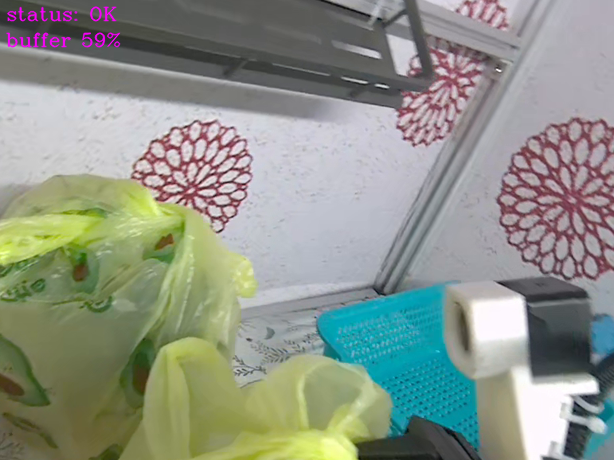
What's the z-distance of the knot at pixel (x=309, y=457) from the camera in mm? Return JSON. {"estimate_mm": 194}
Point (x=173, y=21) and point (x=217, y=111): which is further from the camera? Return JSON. {"estimate": "point (x=217, y=111)"}
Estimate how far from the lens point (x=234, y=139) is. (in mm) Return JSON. {"estimate_mm": 587}
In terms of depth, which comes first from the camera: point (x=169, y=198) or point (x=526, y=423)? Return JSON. {"estimate": "point (x=526, y=423)"}
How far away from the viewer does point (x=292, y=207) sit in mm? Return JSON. {"estimate_mm": 709}
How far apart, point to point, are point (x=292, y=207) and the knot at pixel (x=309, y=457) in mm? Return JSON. {"estimate_mm": 526}
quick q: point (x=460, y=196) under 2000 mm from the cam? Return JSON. {"estimate": true}
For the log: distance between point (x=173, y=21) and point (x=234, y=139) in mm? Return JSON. {"estimate_mm": 239}
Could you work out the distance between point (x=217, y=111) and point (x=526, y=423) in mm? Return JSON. {"estimate_mm": 433}
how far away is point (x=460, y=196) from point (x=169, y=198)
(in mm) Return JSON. {"estimate_mm": 516}
